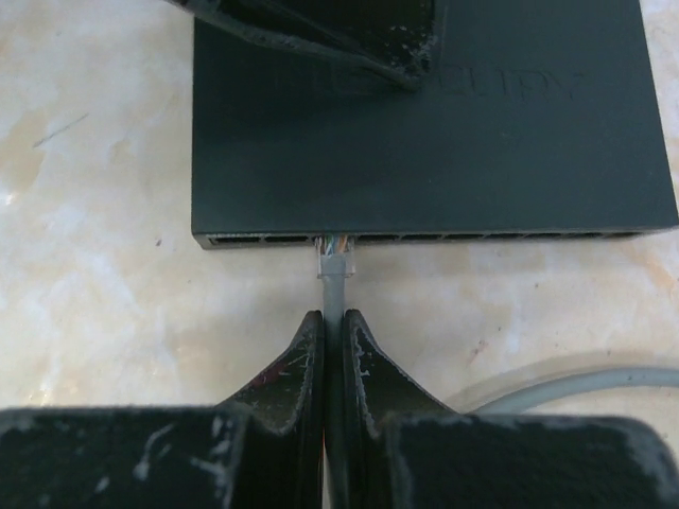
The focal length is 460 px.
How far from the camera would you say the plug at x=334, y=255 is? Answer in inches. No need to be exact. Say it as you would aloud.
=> Six inches
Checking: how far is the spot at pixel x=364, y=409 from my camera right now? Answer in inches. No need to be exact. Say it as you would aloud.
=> Three inches
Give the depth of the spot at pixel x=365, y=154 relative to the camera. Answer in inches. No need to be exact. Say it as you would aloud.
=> Five inches
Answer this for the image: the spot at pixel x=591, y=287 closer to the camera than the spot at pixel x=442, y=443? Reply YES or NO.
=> NO
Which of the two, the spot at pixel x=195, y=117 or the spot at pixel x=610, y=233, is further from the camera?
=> The spot at pixel x=610, y=233
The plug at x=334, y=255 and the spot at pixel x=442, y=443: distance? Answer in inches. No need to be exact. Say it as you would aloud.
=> Four inches
